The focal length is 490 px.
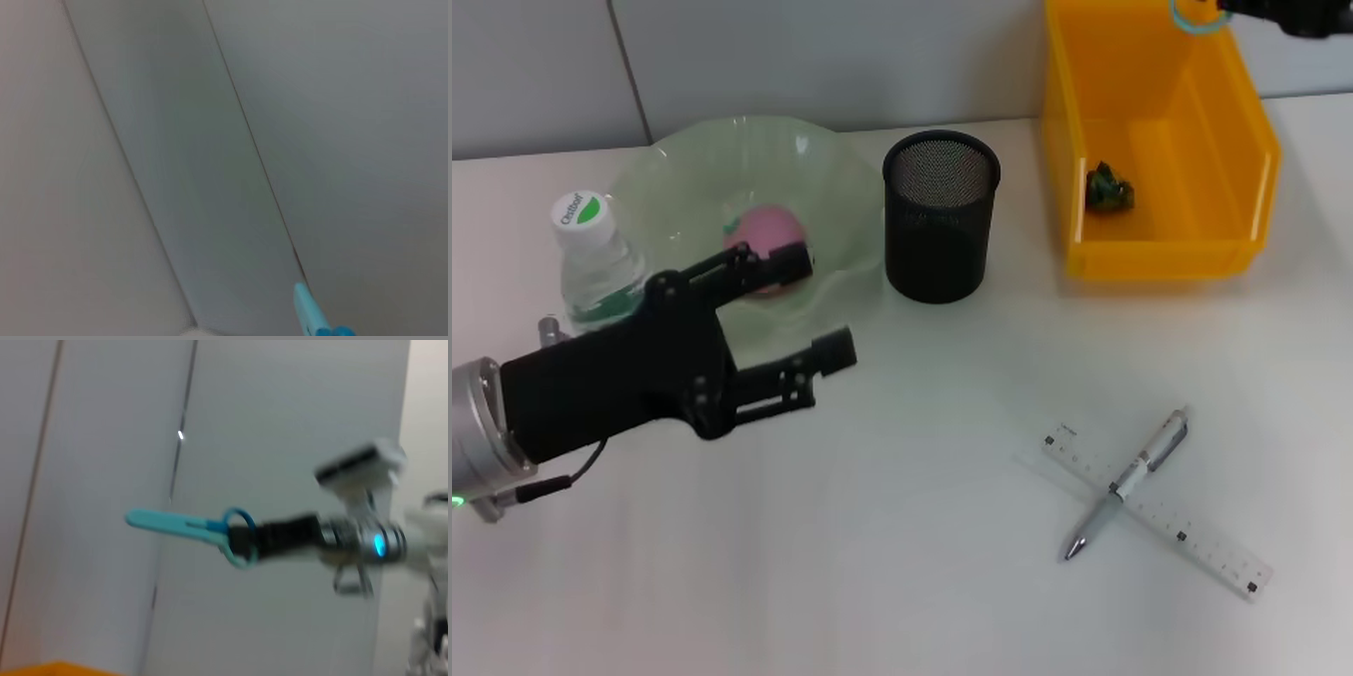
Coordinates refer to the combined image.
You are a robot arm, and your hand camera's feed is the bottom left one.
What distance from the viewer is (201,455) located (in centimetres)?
93.9

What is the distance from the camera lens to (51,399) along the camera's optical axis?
1.823 ft

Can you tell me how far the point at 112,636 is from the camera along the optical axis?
78.5 cm

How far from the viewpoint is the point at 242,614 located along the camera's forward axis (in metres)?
0.87

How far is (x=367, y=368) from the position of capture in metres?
0.88

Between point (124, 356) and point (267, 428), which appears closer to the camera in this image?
point (124, 356)

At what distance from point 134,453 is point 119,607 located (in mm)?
251

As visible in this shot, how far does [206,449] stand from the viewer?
3.079ft

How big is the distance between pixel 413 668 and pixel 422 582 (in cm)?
45.0

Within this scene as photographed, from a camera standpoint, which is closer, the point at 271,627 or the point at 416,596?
the point at 271,627

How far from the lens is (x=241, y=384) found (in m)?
0.94

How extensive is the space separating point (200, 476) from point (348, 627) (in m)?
0.38

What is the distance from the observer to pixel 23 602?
22.16 inches

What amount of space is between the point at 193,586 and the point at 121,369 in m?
0.41

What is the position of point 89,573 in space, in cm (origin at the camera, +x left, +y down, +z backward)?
(19.1, 9.3, -69.5)

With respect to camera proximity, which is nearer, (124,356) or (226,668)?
(124,356)

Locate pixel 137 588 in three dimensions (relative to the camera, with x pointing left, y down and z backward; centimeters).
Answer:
(15.1, 14.2, -85.6)
